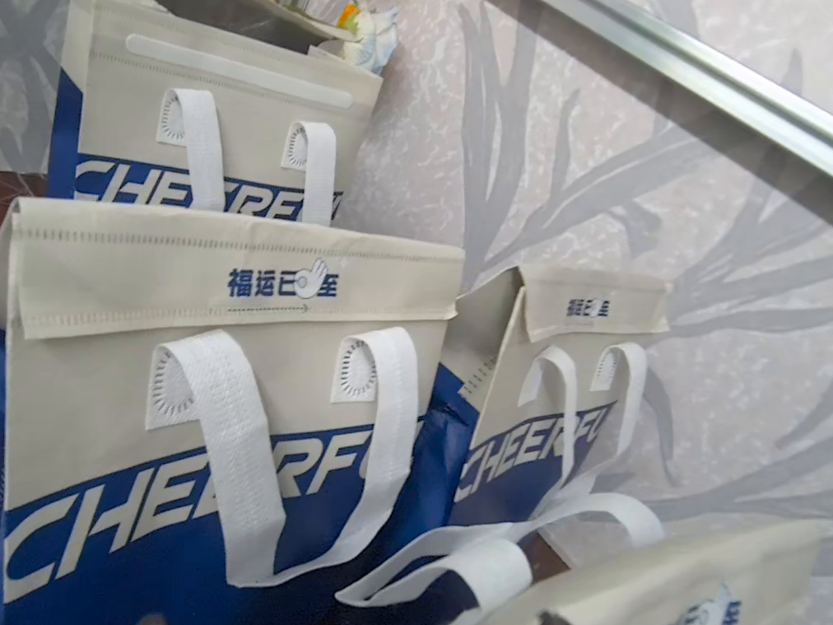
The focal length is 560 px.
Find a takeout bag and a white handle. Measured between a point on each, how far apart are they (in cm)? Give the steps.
Takeout bag: at (282, 110), depth ≈ 37.8 cm
White handle: at (189, 121), depth ≈ 33.6 cm
Offset in the image plane ≈ 5.5 cm
Depth offset = 37.8 − 33.6 = 4.2 cm
Distance = √(offset in the image plane² + depth offset²) = √(5.5² + 4.2²) = 6.9 cm
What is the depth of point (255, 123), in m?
0.37
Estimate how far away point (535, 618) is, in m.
0.11
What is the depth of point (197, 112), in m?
0.34
